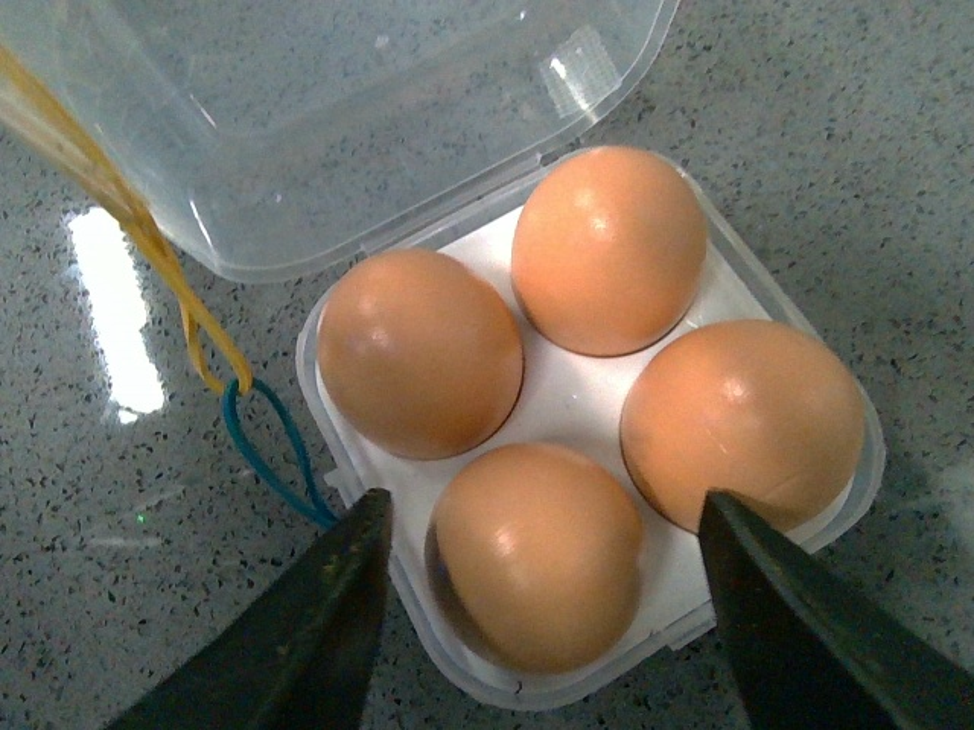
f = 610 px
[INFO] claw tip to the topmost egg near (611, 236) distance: 5.3 centimetres
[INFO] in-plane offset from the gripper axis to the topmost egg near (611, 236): right: 1.5 centimetres, up: 3.4 centimetres
